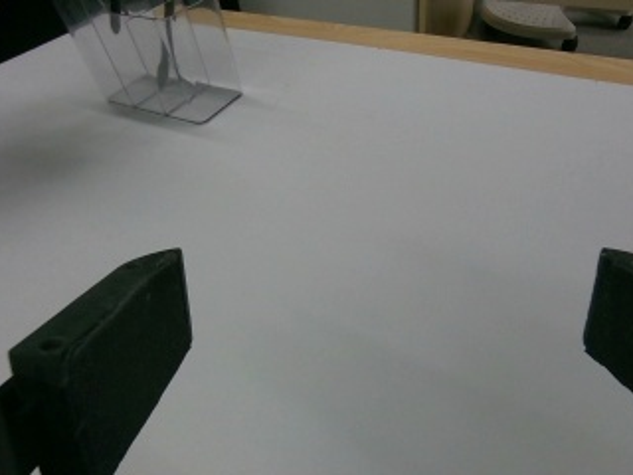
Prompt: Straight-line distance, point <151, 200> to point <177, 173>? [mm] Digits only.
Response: 32

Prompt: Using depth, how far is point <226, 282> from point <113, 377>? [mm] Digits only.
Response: 180

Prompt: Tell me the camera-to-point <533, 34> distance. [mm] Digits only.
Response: 1583

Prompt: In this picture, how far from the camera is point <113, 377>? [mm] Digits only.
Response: 66

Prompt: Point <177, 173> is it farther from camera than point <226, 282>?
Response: Yes.

